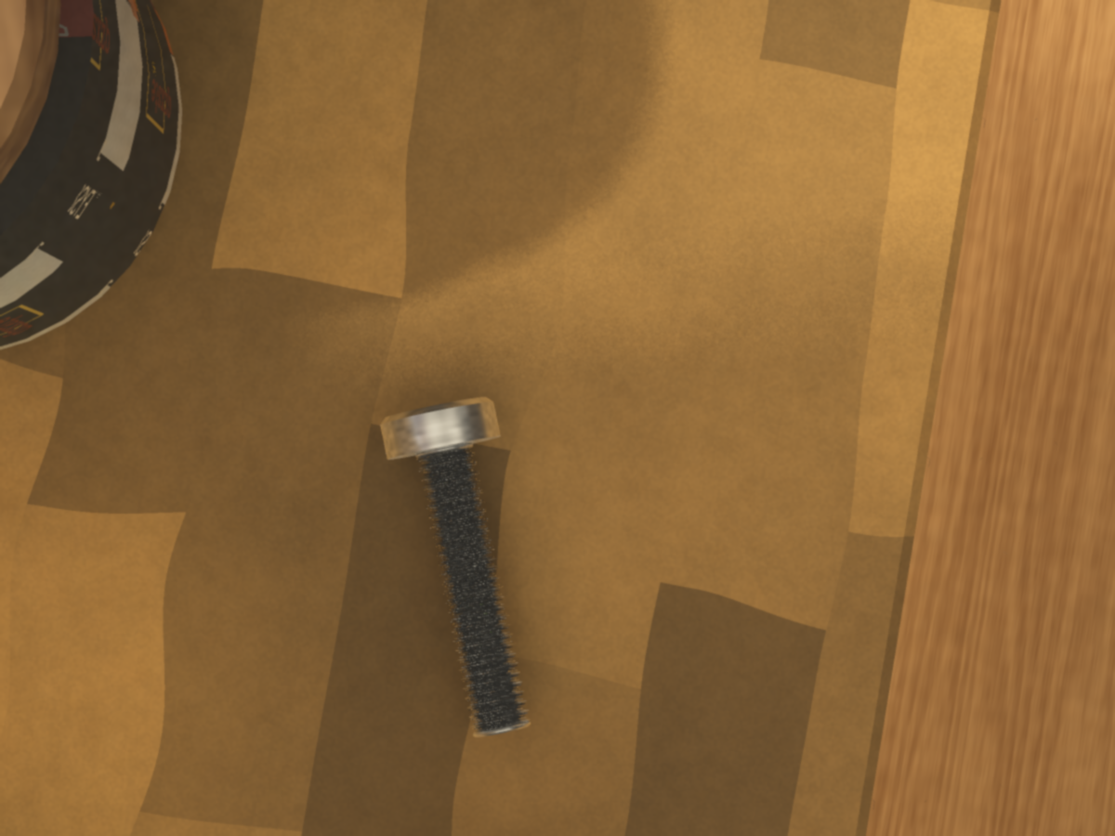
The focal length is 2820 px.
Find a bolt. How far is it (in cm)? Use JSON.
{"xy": [465, 548], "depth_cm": 45.9}
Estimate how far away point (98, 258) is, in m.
0.443
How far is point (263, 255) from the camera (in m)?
0.474
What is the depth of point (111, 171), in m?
0.415
